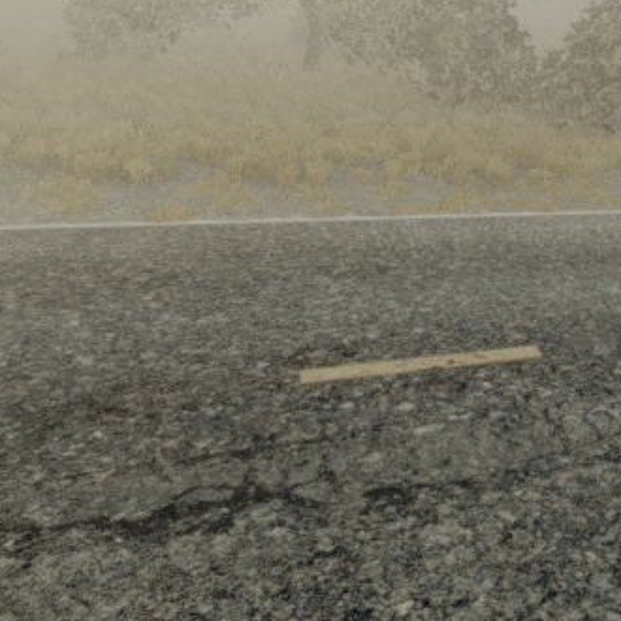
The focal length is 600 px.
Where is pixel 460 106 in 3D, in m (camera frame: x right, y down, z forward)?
(3.99, -5.47, 15.14)

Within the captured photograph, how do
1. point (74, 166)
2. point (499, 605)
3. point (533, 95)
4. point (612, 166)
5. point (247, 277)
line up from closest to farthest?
point (499, 605) < point (247, 277) < point (74, 166) < point (612, 166) < point (533, 95)

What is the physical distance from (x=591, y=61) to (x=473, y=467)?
1325 centimetres

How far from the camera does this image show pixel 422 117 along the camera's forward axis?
531 inches

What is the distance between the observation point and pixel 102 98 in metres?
13.6

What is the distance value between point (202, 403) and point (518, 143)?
929 cm

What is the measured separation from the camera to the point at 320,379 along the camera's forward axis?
523 cm

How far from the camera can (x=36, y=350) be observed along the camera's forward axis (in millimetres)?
5589

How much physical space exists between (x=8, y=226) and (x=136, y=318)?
3.02m

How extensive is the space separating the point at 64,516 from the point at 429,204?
697 cm

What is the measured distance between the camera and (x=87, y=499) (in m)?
4.28

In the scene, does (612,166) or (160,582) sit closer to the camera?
(160,582)

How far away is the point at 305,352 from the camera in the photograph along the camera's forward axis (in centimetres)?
554

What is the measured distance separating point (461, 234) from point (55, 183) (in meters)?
5.82

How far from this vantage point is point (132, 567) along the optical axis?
388 centimetres

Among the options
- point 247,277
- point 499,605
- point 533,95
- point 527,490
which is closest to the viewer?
point 499,605

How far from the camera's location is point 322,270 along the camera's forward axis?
6.97 metres

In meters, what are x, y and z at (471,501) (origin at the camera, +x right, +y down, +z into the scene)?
(1.09, 1.24, 4.15)

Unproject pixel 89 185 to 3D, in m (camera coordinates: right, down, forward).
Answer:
(-3.28, -1.98, 9.74)

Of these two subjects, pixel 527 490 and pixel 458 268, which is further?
pixel 458 268

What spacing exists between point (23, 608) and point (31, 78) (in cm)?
1372

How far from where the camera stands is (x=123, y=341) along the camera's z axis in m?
5.71

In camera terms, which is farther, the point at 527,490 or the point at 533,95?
the point at 533,95
